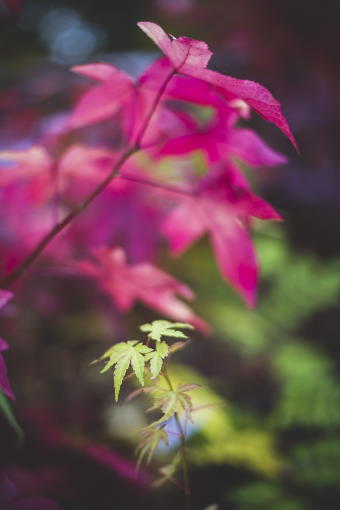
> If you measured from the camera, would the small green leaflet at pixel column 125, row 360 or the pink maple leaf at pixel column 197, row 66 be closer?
the small green leaflet
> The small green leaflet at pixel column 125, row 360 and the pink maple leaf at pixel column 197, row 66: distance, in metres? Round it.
0.14 metres
